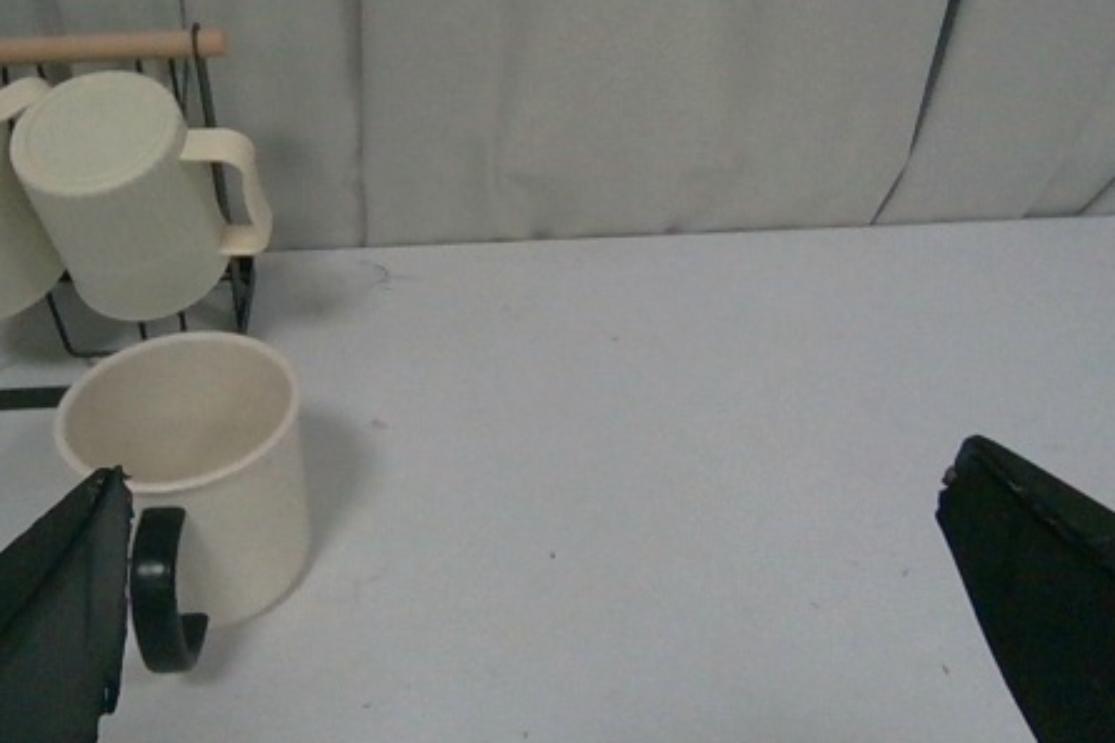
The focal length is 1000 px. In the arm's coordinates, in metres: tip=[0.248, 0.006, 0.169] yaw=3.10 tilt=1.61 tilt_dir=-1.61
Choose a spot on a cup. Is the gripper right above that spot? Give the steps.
Cup: pixel (106, 156)
Going straight down, the gripper lands: below the picture
Gap right in the picture ≈ -0.144 m
Gap up in the picture ≈ 0.317 m
Picture right, in the arm's axes = (cos(yaw), sin(yaw)) = (cos(3.10), sin(3.10)) = (-0.999, 0.042)
Picture up, in the arm's axes = (-sin(yaw), cos(yaw)) = (-0.042, -0.999)
Move = gap right * picture right + gap up * picture up = -0.144 * (-0.999, 0.042) + 0.317 * (-0.042, -0.999) = (0.131, -0.323) m
Target = tip + move = (0.248, 0.006) + (0.131, -0.323) = (0.379, -0.317) m
Length of the move = sqrt(0.131^2 + (-0.323)^2) = 0.349 m
Lined up (within 0.02 m)? 0.349 >= 0.02, so no
